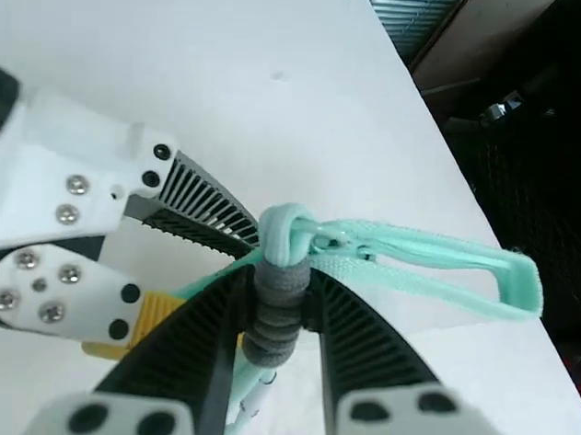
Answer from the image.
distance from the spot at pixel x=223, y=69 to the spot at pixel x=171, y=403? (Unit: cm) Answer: ~37.9 centimetres
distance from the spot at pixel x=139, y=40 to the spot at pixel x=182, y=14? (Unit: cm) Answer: ~5.9 centimetres
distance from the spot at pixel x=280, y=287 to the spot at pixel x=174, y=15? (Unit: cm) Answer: ~37.8 centimetres
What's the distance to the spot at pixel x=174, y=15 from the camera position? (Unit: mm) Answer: ~408 millimetres
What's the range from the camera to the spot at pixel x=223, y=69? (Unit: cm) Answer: ~40.9 centimetres
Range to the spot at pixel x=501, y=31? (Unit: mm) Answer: ~988 millimetres
